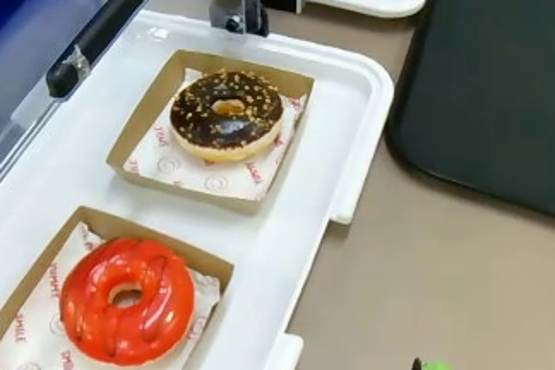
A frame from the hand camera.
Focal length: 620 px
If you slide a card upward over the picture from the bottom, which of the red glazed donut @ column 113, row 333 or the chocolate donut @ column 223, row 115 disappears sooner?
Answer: the red glazed donut
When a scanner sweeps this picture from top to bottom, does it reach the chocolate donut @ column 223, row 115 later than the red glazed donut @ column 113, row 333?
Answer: no
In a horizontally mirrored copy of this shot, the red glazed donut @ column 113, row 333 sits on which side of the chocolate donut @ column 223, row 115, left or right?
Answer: right
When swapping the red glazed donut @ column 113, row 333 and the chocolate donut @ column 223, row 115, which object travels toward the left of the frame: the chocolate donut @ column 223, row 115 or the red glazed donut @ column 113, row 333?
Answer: the chocolate donut
